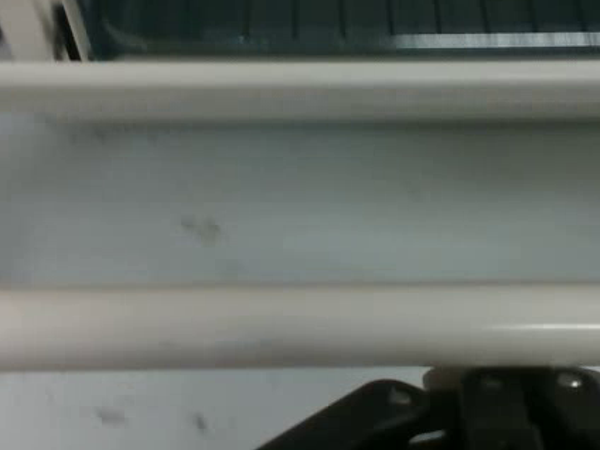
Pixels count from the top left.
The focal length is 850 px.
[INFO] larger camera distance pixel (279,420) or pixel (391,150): Pixel (391,150).
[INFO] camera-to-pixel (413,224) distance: 407 millimetres.
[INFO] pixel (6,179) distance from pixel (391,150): 191 millimetres.
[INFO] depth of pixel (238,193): 423 millimetres.
